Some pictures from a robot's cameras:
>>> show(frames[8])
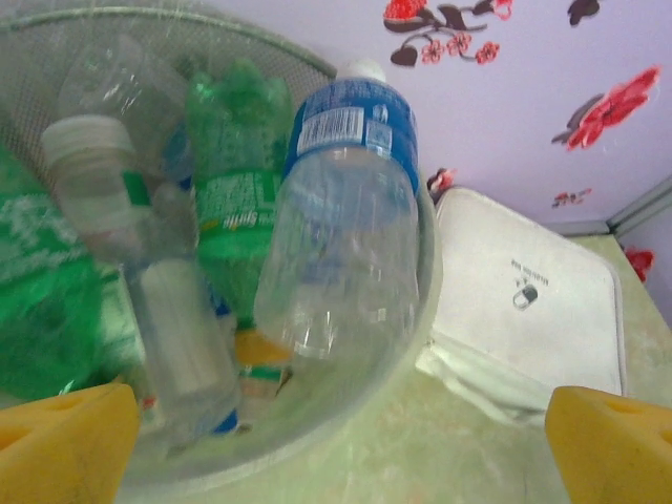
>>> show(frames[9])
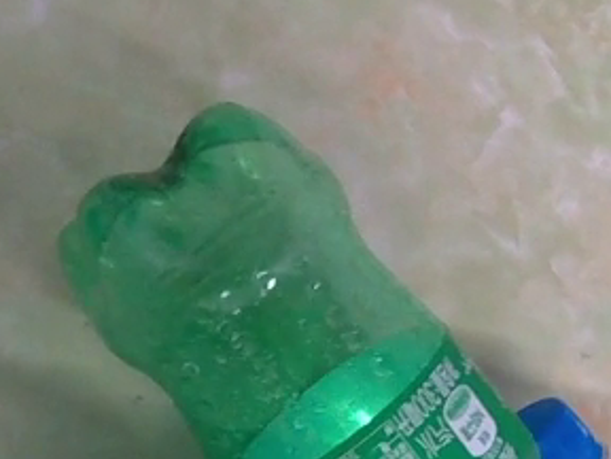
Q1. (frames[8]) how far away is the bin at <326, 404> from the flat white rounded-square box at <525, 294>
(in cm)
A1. 37.9cm

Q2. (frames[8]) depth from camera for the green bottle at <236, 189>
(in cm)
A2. 20.1cm

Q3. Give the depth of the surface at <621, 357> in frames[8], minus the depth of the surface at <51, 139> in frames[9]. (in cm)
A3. 24.5cm

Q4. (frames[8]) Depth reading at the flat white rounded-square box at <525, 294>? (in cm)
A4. 46.7cm

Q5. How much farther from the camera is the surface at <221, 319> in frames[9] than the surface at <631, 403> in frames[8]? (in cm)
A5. 9.1cm

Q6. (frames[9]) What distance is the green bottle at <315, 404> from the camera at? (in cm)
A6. 16.2cm

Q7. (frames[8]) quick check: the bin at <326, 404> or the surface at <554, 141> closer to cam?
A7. the bin at <326, 404>

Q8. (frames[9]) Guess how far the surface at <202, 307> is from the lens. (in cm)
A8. 16.7cm

